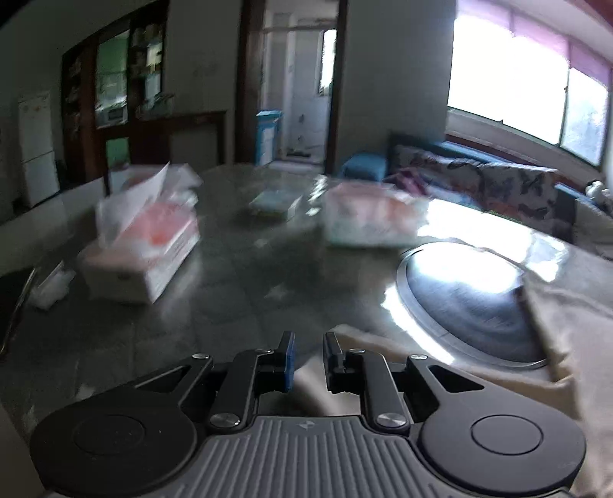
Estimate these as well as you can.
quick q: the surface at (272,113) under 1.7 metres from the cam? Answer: Nope
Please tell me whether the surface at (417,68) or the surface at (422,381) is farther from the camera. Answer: surface at (417,68)
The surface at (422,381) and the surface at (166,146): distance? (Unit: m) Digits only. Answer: 2.811
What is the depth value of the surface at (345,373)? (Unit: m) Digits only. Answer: 0.098
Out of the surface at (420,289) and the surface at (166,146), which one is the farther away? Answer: surface at (166,146)
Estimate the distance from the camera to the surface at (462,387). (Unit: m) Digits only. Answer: 0.074
